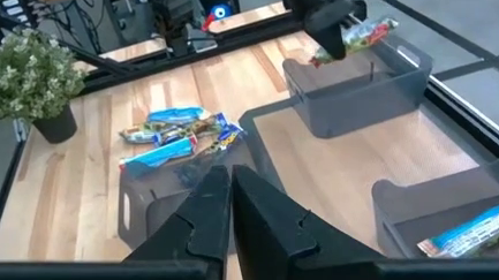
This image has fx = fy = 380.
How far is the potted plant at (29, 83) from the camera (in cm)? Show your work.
True size ≈ 15.6 cm
Opposite edges: (18, 118), (47, 35)
Size in the image = sqrt((47 - 18)^2 + (118 - 35)^2) = 88 px
Distance = focal length * true size / size in the image = 380 * 15.6 / 88 = 67.4 cm
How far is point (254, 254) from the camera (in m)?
0.08
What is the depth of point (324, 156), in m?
0.56
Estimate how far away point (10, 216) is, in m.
0.61
